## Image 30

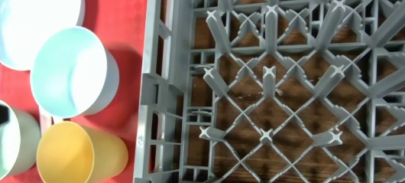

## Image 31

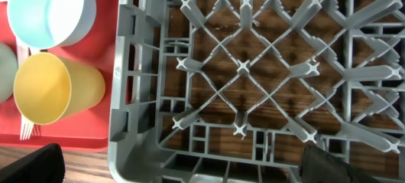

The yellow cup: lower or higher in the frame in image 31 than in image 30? Higher.
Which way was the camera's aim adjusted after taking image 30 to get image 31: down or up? Down.
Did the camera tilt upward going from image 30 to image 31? No.
